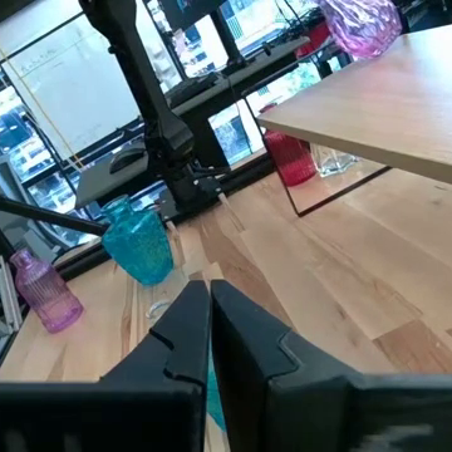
If the pink vase seen at (364, 20) rolls and bumps the teal-blue vase seen at (134, 237), does the teal-blue vase seen at (134, 237) get pushed left or right as the camera sees it?
left
Suppose two grippers wait at opposite side edges of the image. Which one, left or right, has the shorter reach to the teal-blue vase seen at (134, 237)?
left
With x increasing rightward, is the step dx from the image centre to the pink vase seen at (364, 20) positive?
yes
If the items were listed from top to bottom as they appear in the image, would the pink vase seen at (364, 20) come after the teal-blue vase seen at (134, 237)?
no
If a scanner read this picture from top to bottom, which of the pink vase seen at (364, 20) or the teal-blue vase seen at (134, 237) would get scanned last?
the teal-blue vase
